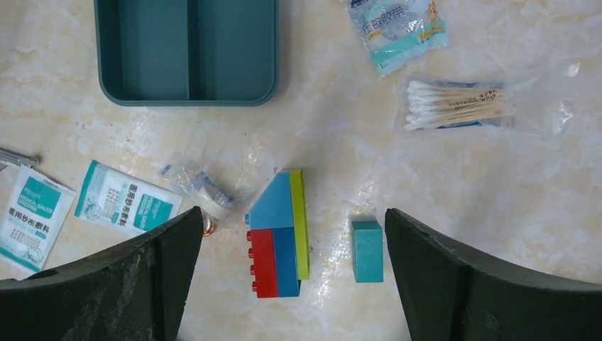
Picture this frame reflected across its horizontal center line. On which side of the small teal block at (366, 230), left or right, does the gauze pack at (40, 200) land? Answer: left
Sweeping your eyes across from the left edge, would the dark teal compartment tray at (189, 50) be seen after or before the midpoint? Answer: before
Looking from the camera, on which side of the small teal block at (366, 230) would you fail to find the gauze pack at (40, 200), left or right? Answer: right
